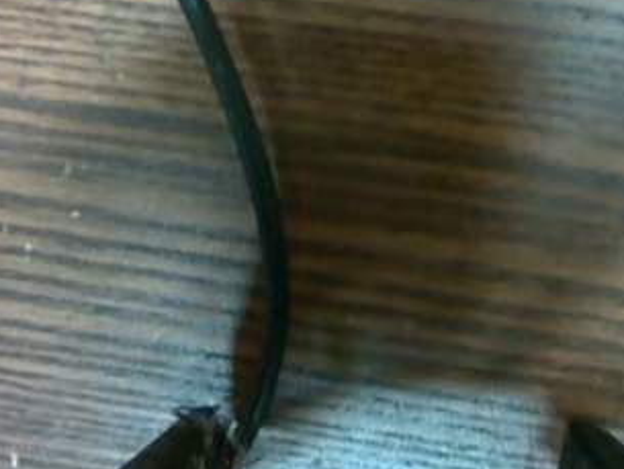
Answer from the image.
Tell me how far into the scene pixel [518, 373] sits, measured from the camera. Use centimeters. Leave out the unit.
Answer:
10.0
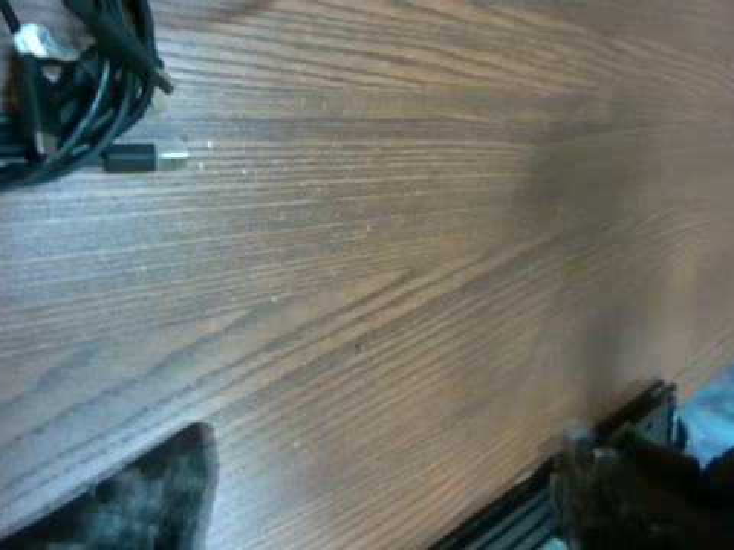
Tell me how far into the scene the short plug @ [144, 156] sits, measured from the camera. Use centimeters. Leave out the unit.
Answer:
20.1
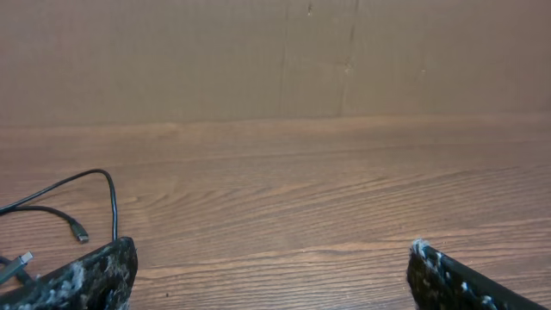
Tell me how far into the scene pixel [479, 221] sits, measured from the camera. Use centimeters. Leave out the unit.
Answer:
36.7
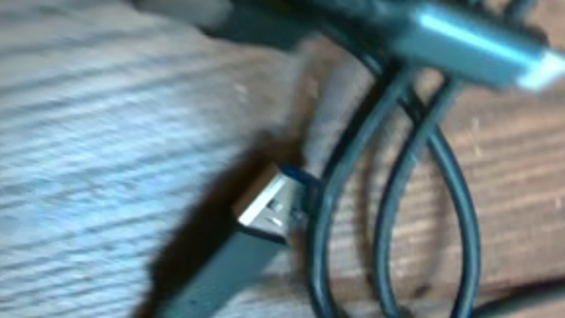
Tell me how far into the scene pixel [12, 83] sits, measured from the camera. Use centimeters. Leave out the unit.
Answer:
9.3
